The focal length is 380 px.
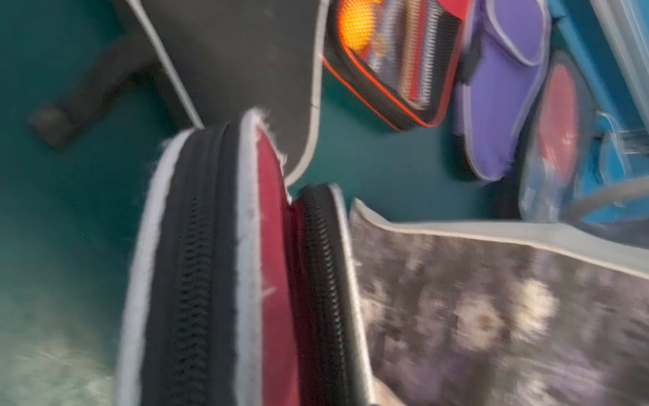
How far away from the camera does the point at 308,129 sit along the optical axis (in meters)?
0.276

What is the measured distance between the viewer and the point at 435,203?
1.466 ft

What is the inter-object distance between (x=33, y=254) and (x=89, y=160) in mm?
57

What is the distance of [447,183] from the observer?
1.513ft

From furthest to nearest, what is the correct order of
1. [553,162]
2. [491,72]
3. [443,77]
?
[553,162] > [491,72] > [443,77]

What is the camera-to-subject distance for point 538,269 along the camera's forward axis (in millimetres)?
277

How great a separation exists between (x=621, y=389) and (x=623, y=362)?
14mm

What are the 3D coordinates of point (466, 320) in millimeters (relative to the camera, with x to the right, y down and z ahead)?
(97, 78, 295)

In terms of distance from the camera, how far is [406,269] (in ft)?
1.091

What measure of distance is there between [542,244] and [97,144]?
0.953 ft

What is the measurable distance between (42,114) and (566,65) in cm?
66.4

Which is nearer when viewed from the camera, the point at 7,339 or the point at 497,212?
the point at 7,339

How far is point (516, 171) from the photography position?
1.740 feet

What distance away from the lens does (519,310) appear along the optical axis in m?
0.278

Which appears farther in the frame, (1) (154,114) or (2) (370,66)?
(2) (370,66)

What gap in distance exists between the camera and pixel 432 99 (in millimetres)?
391

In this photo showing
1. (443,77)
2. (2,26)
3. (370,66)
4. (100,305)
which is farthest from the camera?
(443,77)

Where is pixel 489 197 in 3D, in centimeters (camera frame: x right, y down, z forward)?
(20.0, -0.7, 52.5)

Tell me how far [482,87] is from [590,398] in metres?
0.323

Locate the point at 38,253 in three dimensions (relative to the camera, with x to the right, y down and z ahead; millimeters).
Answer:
(-159, 27, 186)

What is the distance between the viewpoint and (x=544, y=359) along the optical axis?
26.3cm

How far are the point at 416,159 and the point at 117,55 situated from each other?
31.0cm

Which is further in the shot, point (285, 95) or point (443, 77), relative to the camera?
point (443, 77)
